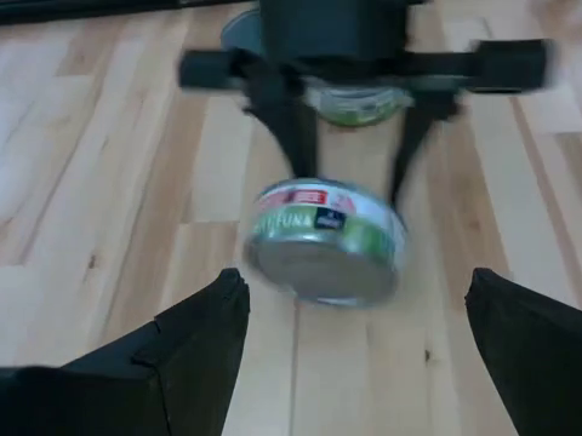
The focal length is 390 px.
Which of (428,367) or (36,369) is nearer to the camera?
(36,369)

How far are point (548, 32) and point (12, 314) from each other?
50.1 centimetres

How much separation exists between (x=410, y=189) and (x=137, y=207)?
0.681ft

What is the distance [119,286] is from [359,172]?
18.9 centimetres

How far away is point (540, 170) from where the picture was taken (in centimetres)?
27.3

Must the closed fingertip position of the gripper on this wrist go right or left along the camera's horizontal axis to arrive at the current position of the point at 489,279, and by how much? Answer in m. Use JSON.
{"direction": "right", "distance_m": 0.030}

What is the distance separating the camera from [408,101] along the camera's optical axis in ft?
0.64

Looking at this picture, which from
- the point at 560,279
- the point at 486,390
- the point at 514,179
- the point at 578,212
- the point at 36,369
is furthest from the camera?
the point at 514,179

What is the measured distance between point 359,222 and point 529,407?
117 mm

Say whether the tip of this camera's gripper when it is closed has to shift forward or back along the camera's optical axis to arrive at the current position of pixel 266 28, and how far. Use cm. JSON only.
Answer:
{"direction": "forward", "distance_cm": 5.3}

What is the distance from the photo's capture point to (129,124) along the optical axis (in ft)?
1.21

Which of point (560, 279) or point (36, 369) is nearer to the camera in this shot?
point (36, 369)

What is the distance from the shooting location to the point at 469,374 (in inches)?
8.21

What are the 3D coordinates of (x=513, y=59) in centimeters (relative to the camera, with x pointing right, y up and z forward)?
(9.7, 6.9, 16.4)

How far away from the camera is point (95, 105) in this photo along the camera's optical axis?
39.0cm

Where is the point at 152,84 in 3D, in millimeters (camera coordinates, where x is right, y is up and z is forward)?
(-136, 132, 397)

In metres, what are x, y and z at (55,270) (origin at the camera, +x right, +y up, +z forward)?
(-0.167, -0.038, 0.291)

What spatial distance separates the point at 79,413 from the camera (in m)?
0.04

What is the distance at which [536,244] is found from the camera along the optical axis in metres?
0.24

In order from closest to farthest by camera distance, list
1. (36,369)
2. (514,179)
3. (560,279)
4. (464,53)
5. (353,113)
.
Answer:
(36,369) < (464,53) < (560,279) < (514,179) < (353,113)

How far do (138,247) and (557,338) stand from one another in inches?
10.79

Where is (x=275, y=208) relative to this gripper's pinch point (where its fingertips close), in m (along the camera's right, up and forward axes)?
(-0.026, 0.024, 0.086)

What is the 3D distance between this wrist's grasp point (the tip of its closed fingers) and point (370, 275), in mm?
89

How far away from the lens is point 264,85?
200mm

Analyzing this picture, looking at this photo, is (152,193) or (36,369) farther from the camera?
(152,193)

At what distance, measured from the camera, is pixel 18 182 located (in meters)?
0.35

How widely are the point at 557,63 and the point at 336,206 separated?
0.29 meters
